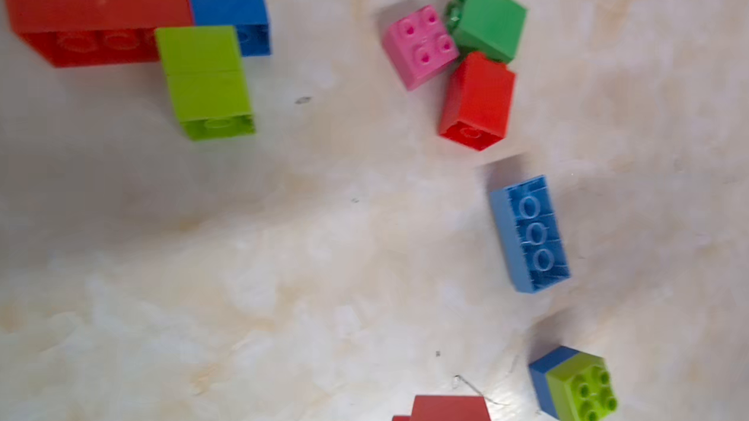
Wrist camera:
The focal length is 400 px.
- Would you mind estimating how wide the pink brick at (x=420, y=47) is?
- Around 1.4 inches
